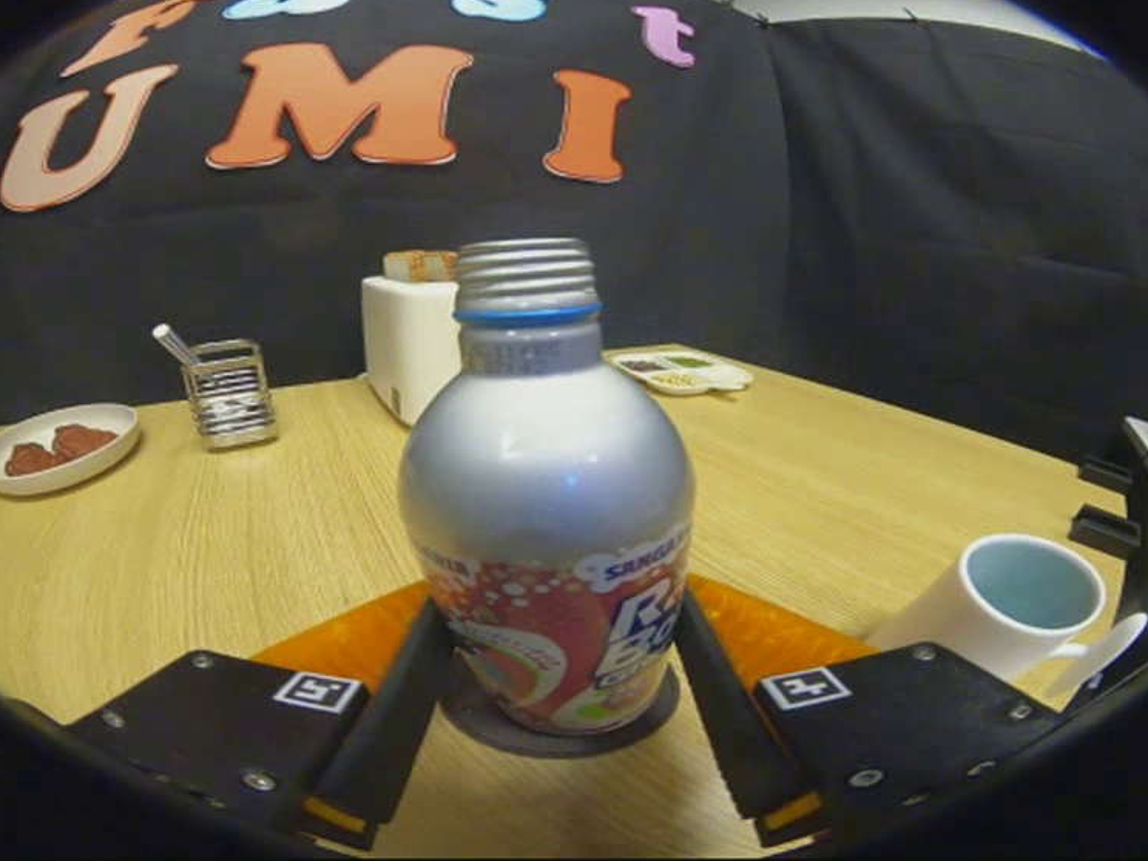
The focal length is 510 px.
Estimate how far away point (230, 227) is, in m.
0.447
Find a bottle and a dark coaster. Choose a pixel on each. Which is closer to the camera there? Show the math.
Bottle: pixel (545, 469), depth ~ 8.5 cm
Dark coaster: pixel (469, 705), depth ~ 13.6 cm
Depths: 8.5 < 13.6
Answer: bottle
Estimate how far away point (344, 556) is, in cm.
22.2
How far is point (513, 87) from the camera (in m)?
0.490
